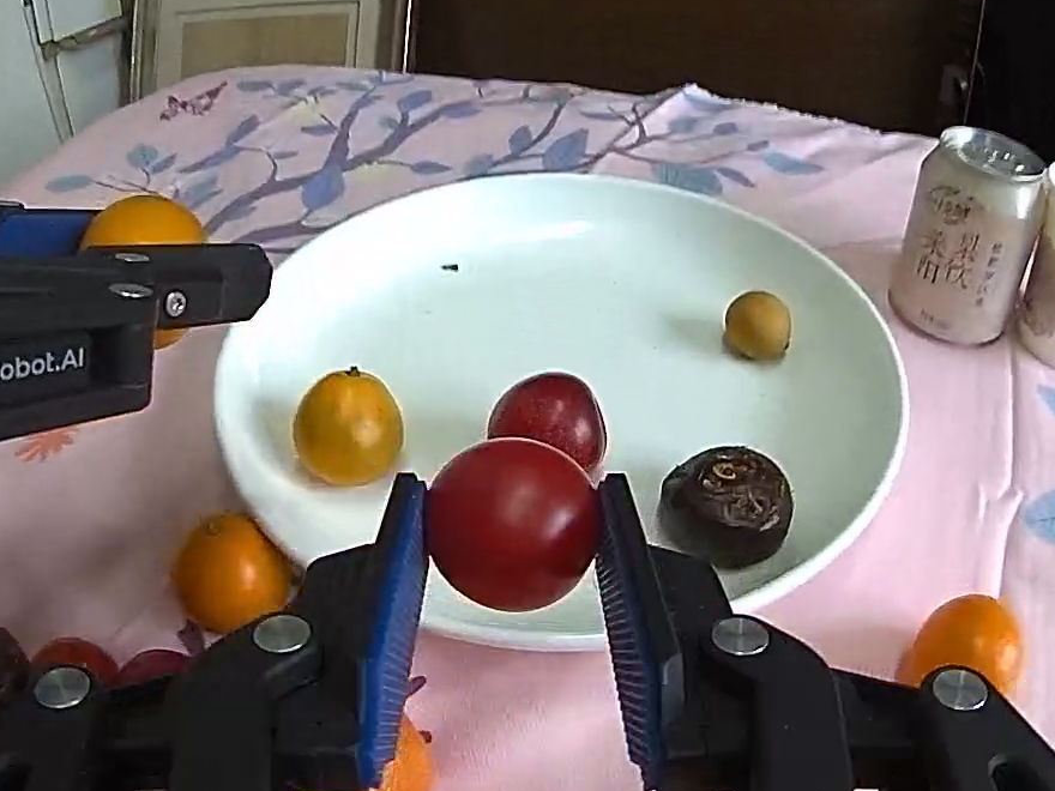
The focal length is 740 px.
If a box is put right beside the red tomato located at x=511, y=518 on its right-hand side in the picture, is it horizontally closer to the small tan fruit located at x=758, y=328 than the red tomato located at x=511, y=518 is?

yes

If the small tan fruit located at x=758, y=328 slid sideways at a constant speed, which way, left or right, would get it out of the photo sooner?

right

If the robot clears objects from left to right in the image, which does it pick first, the red tomato located at x=511, y=518 or the yellow fruit located at x=344, y=421?

the yellow fruit

If someone wrongly assumed the yellow fruit located at x=344, y=421 and the red tomato located at x=511, y=518 were equally far from the camera, would they underestimate or overestimate how big the yellow fruit located at x=344, y=421 is compared with the red tomato located at x=511, y=518?

underestimate

If the photo were flipped upside down, which of the red tomato located at x=511, y=518 or the small tan fruit located at x=758, y=328 would end up nearer the bottom edge?

the small tan fruit

